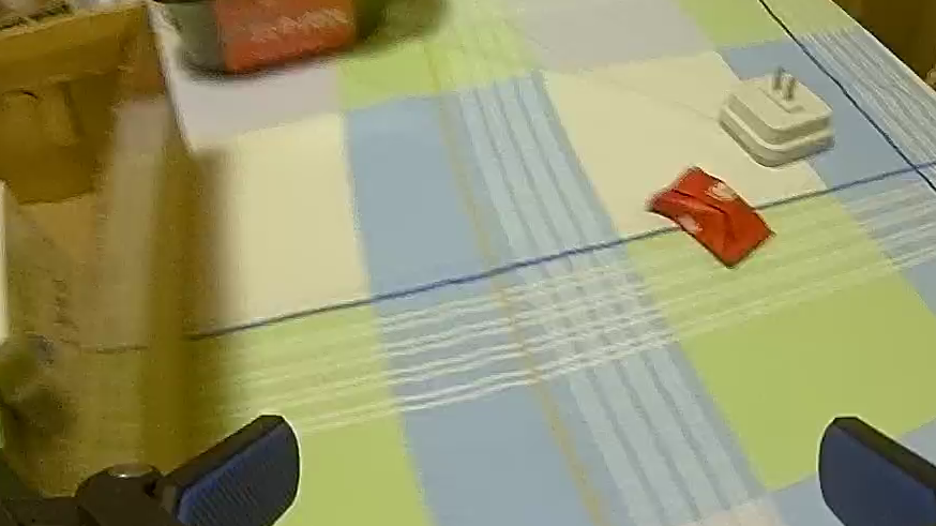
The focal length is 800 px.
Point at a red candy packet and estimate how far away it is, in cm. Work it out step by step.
Location: (704, 206)
Opposite edges: (672, 185), (757, 246)
Apparent size = √((757 - 672)² + (246 - 185)²) = 105 px
True size ≈ 6.3 cm
Depth = focal length · true size / apparent size = 800 · 6.3 / 105 = 48.0 cm
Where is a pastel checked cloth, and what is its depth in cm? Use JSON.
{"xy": [555, 423], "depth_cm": 36.9}
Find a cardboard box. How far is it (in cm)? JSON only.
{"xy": [61, 108], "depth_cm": 42.3}
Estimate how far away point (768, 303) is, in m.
0.426
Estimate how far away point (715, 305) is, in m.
0.424
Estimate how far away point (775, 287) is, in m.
0.435
